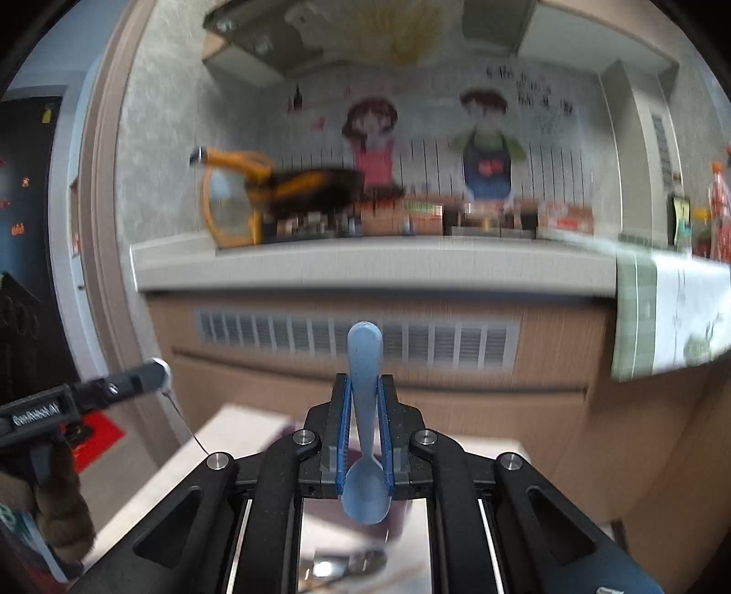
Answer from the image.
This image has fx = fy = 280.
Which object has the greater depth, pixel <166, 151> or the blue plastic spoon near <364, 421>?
pixel <166, 151>
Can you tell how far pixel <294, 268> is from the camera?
389mm
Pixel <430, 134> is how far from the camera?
773mm
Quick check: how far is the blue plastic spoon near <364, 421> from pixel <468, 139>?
932mm
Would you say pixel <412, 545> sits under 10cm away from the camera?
no
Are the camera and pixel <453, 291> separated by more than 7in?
yes
